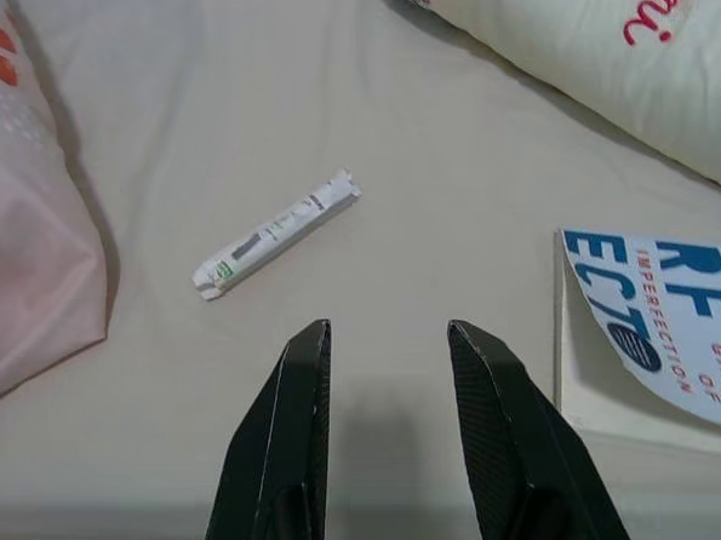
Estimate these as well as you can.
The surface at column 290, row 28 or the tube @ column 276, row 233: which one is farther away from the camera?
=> The surface at column 290, row 28 lies farther out.
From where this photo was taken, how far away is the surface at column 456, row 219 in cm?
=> It's 38.5 cm away.
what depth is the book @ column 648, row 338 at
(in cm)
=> I'd say 29.3 cm.
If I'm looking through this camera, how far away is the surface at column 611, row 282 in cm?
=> 32.0 cm, roughly.
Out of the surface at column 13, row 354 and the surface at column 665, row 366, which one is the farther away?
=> The farther one is the surface at column 13, row 354.
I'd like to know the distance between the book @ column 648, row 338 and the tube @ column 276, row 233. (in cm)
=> I get 25.5 cm.
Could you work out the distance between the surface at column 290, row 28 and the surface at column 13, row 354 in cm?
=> About 39.8 cm.
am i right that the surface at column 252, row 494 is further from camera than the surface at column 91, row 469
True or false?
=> False
